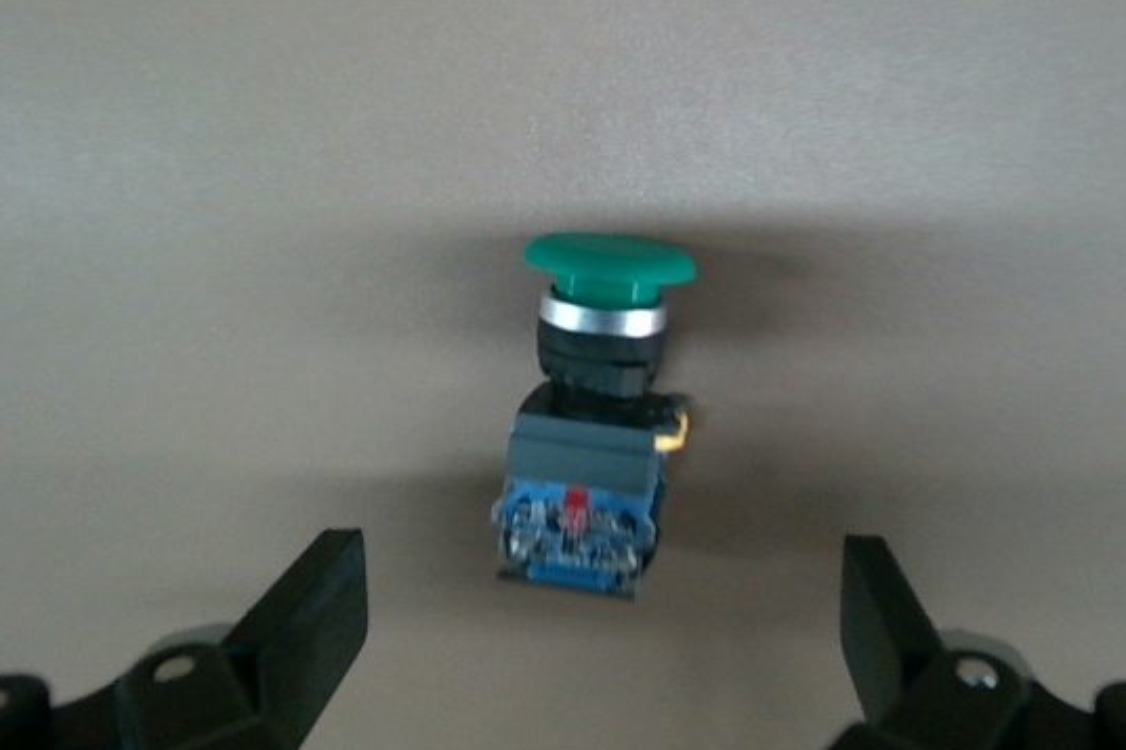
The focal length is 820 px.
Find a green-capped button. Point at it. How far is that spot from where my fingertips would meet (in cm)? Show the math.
Where the fingertips would meet: pixel (611, 555), depth ≈ 16.4 cm
Green-capped button: pixel (606, 272), depth ≈ 17.0 cm
Forward = object depth - fingertip depth = 17.0 - 16.4 = 0.6 cm
Right of the fingertips ≈ -0.1 cm
Down from the fingertips ≈ -5.7 cm
Straight-line distance = sqrt(forward^2 + right^2 + down^2) = sqrt(0.6^2 + (-0.1)^2 + (-5.7)^2) = 5.7 cm
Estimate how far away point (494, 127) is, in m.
0.202
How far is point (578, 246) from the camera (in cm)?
17.6
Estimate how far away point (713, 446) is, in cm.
20.2
